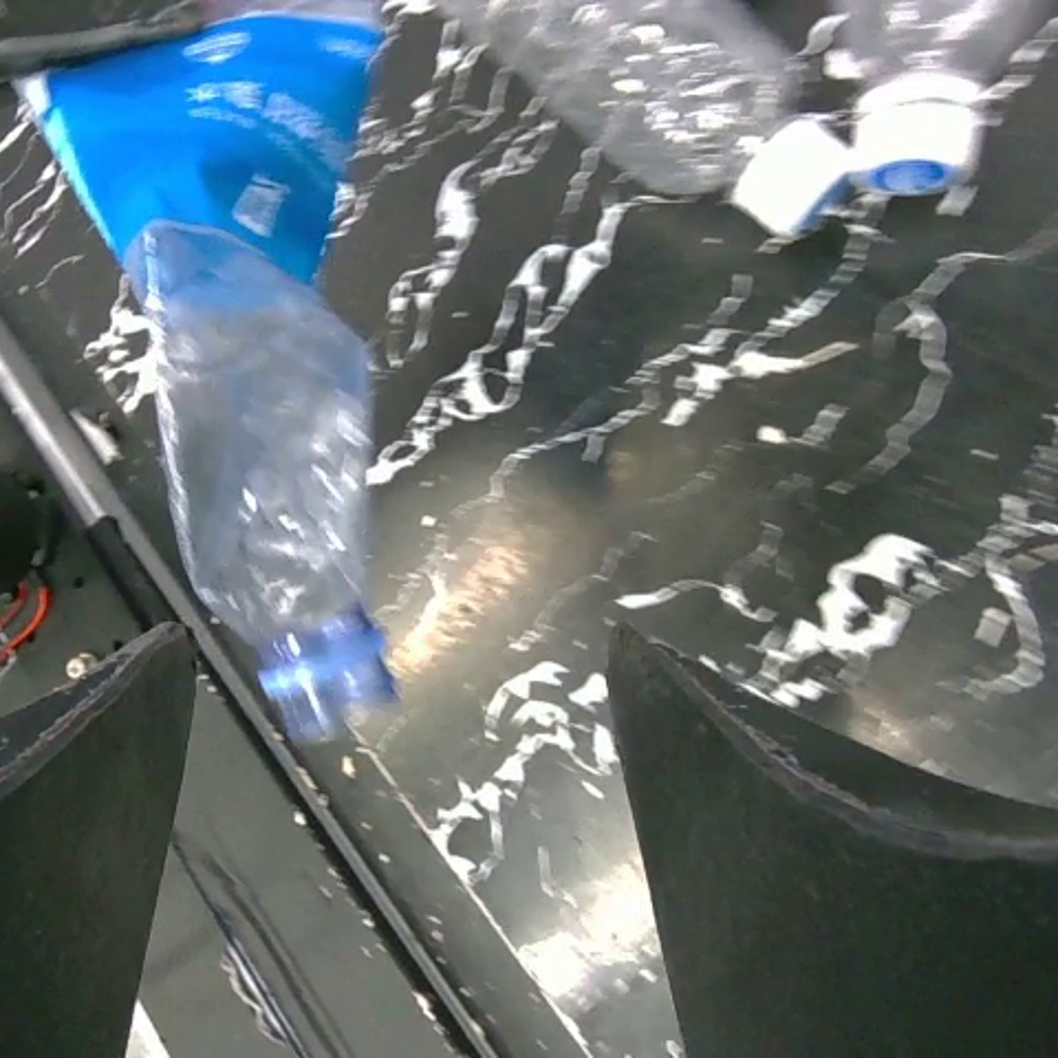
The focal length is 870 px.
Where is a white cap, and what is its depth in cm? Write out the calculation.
Pixel: (790, 181)
Opposite edges: (758, 146), (825, 207)
Apparent size = √((825 - 758)² + (207 - 146)²) = 91 px
Physical size ≈ 2.8 cm
Distance = focal length × physical size / apparent size = 870 × 2.8 / 91 = 26.8 cm
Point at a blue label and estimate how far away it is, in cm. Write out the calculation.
Pixel: (221, 131)
Opposite edges: (37, 117), (348, 154)
Apparent size = √((348 - 37)² + (154 - 117)²) = 313 px
Physical size ≈ 6.6 cm
Distance = focal length × physical size / apparent size = 870 × 6.6 / 313 = 18.3 cm
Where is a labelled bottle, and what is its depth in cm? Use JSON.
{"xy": [926, 56], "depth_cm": 29.1}
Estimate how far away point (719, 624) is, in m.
0.302
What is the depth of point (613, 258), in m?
0.329
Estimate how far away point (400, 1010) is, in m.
0.337
